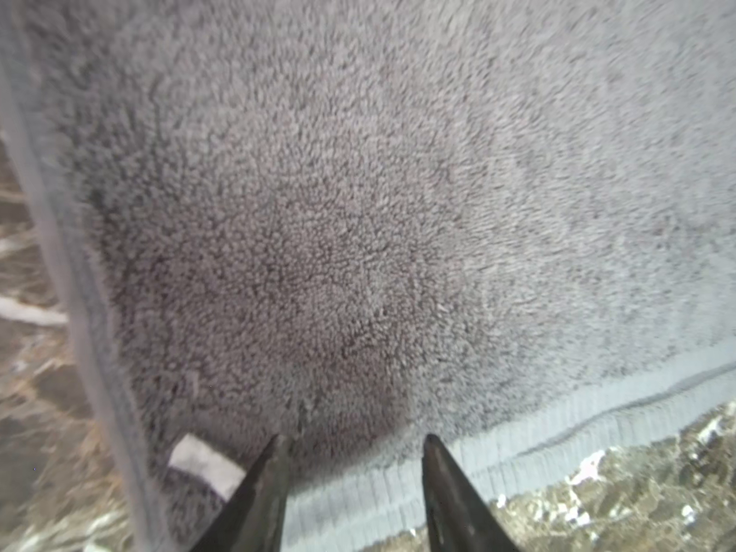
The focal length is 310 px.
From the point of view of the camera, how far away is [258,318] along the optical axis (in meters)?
0.098

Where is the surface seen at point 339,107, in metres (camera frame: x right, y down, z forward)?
(-0.009, -0.048, 0.093)

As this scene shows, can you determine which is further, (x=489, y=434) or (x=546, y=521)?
(x=546, y=521)

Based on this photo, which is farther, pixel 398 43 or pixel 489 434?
pixel 489 434

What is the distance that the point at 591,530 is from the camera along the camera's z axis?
0.173m

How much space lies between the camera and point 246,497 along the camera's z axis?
0.068m

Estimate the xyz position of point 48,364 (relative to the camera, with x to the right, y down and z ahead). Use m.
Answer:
(-0.092, 0.024, 0.084)

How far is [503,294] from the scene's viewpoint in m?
0.119

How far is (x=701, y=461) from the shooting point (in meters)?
0.194

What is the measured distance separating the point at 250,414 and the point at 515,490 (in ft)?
0.409

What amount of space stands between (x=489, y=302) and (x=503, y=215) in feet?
0.100

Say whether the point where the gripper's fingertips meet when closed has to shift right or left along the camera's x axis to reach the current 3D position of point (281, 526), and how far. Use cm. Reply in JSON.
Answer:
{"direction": "left", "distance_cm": 1.9}

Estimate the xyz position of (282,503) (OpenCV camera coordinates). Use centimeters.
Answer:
(-2.4, 5.9, 8.4)

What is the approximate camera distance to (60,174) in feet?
0.252

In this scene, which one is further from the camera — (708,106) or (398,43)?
(708,106)

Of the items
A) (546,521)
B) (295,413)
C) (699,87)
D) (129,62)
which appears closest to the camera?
(129,62)

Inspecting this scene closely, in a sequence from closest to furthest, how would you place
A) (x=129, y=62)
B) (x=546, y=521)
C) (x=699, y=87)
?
(x=129, y=62) < (x=699, y=87) < (x=546, y=521)

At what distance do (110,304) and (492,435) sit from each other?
14.6 cm

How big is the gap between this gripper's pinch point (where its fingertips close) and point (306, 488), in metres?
0.030

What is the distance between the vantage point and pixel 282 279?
98 mm

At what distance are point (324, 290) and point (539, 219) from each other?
83 millimetres

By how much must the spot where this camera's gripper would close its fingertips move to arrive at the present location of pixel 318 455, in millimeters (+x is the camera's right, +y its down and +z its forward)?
(-13, 9, 16)

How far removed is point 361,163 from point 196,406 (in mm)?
89

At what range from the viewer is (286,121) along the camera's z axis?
0.090 meters

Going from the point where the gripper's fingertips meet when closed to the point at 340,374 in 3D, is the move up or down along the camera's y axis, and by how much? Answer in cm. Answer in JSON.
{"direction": "up", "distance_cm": 1.8}

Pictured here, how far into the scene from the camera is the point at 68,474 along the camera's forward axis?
0.295 feet

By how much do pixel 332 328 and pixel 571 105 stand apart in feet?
0.369
